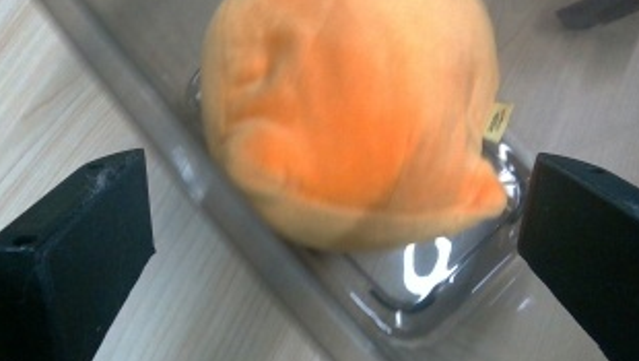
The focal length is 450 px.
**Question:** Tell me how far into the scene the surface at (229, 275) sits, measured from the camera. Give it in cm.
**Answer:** Approx. 23.4 centimetres.

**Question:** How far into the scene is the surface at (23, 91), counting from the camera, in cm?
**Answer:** Approx. 25.2 centimetres.

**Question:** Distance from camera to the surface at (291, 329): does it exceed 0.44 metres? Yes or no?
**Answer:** No.

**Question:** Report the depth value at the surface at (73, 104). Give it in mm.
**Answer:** Approx. 251 millimetres.

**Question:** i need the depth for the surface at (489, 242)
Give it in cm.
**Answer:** Approx. 24.4 centimetres.

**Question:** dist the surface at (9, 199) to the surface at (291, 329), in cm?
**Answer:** Approx. 17.0 centimetres.

